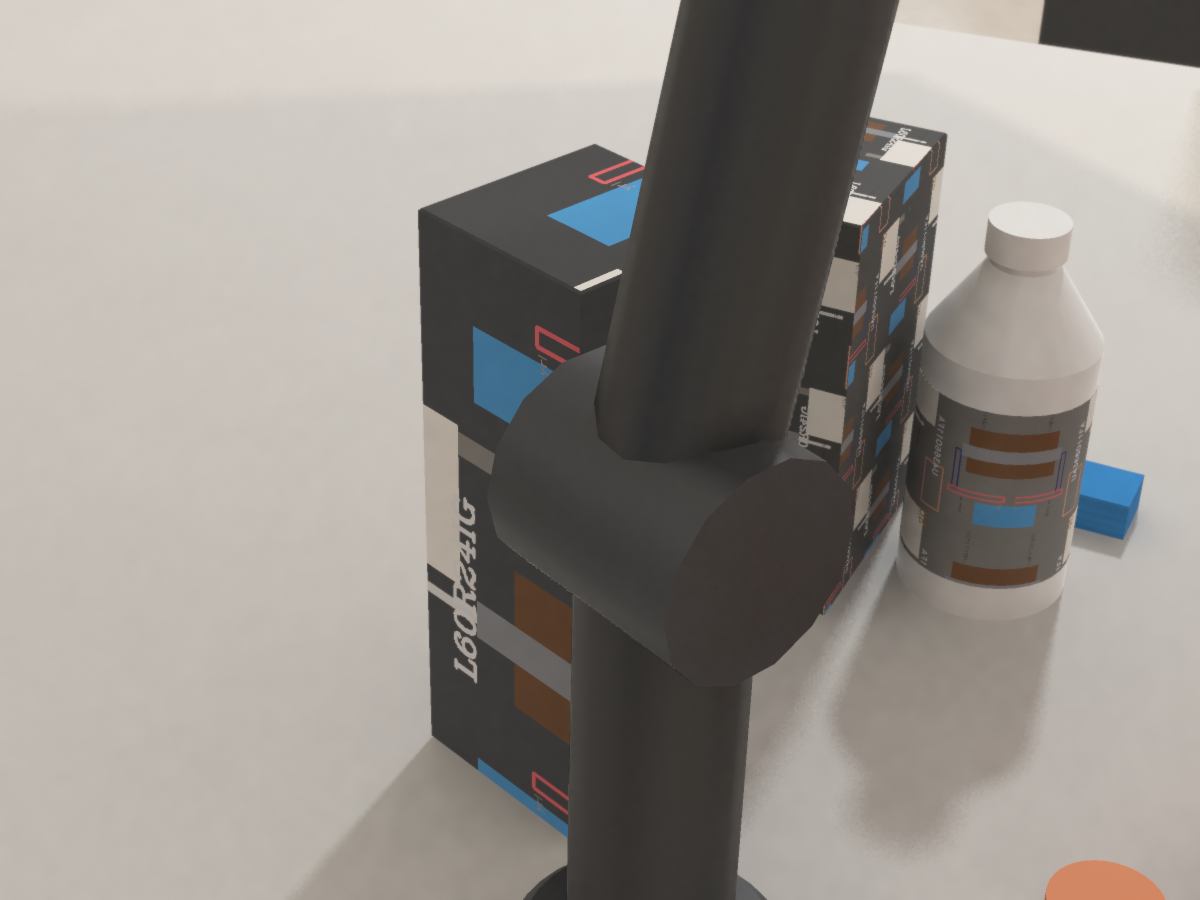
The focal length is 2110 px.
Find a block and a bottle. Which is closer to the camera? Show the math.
Block: at (1108, 499), depth ~ 85.4 cm
Bottle: at (1001, 426), depth ~ 76.4 cm
Comparison: 76.4 < 85.4
Closer to the camera: bottle
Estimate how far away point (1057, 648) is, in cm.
79.7
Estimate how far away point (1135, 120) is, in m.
1.220
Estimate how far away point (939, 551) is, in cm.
80.3
